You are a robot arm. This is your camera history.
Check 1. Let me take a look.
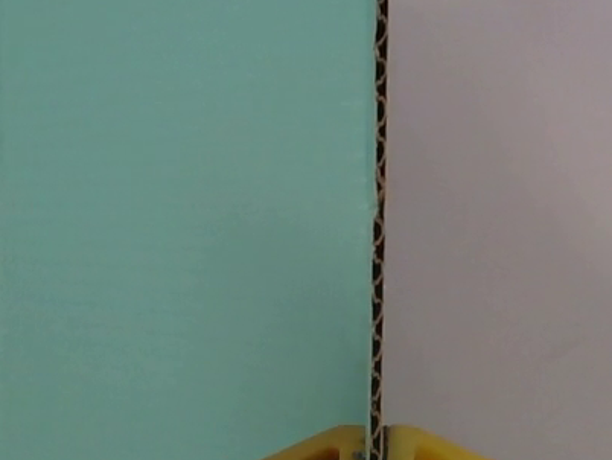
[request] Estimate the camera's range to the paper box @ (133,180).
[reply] 17.4 cm.
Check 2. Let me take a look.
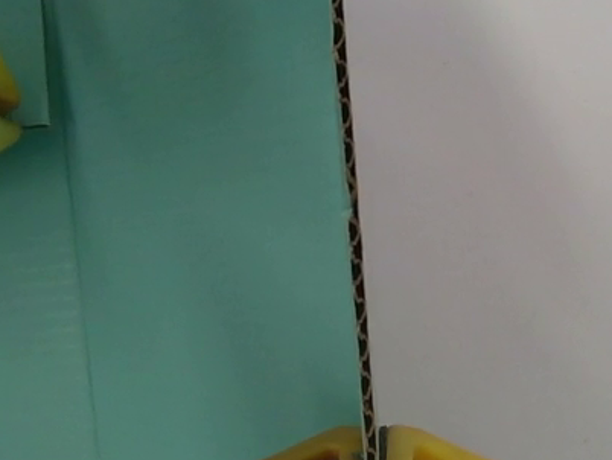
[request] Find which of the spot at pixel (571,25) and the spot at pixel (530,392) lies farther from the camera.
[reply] The spot at pixel (571,25).
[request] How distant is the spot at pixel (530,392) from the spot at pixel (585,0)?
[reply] 19.6 cm.
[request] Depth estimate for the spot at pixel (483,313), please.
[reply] 22.2 cm.
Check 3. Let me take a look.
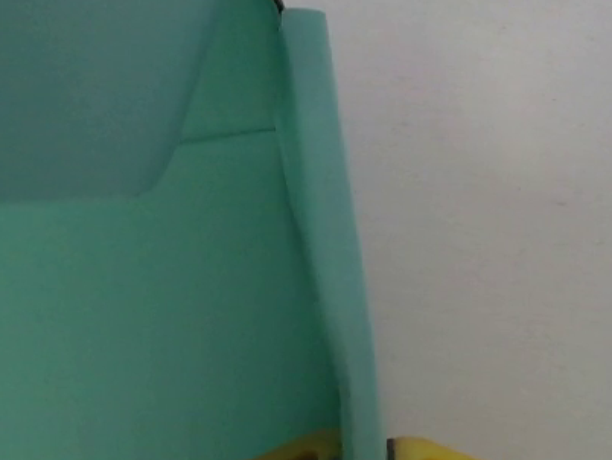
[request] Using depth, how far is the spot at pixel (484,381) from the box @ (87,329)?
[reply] 6.9 cm.
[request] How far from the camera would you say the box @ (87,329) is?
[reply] 10.4 cm.
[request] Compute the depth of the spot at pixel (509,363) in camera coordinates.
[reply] 10.4 cm.
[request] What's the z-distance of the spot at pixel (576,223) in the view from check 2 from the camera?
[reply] 24.2 cm.
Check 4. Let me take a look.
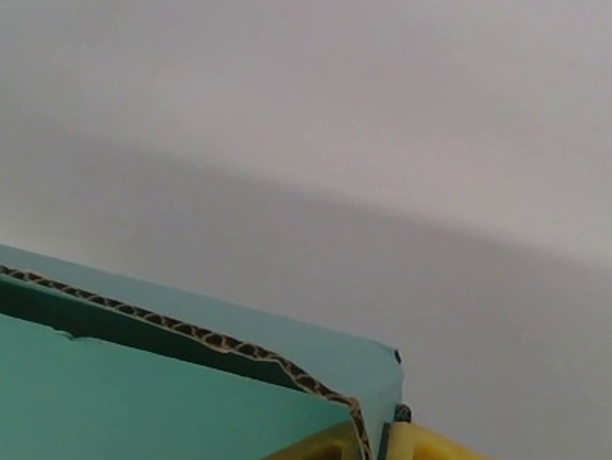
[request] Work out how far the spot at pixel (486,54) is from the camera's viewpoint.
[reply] 27.7 cm.
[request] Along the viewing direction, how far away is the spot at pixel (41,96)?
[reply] 33.4 cm.
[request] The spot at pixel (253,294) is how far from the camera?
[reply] 23.9 cm.
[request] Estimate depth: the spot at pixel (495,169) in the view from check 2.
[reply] 24.3 cm.
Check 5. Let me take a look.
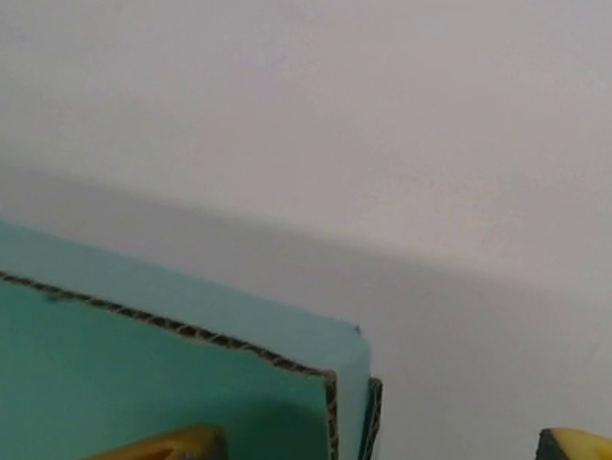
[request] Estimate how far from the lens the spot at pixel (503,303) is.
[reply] 22.2 cm.
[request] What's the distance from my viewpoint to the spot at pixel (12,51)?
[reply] 32.4 cm.
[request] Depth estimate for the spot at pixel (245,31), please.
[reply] 32.1 cm.
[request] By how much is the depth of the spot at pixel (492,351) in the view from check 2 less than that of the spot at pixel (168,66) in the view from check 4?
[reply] 10.6 cm.
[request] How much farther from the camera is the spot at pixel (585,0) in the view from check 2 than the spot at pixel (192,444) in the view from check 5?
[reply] 19.6 cm.
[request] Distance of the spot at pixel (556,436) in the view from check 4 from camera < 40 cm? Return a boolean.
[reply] True
